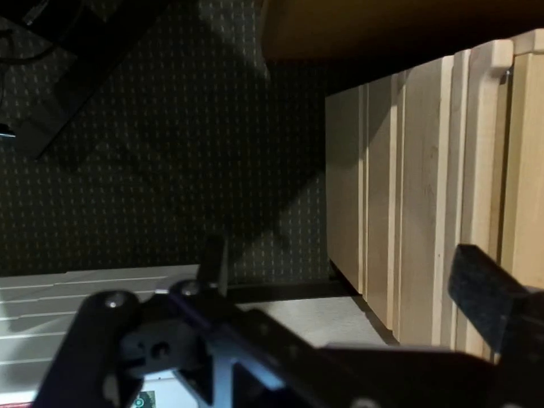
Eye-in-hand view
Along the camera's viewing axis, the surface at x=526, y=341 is 9cm out.
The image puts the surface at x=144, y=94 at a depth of 103cm.
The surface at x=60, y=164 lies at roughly 104cm from the camera.
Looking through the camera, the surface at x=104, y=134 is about 104cm away.
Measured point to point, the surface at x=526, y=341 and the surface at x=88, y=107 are 109cm apart.
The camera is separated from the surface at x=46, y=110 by 97cm.
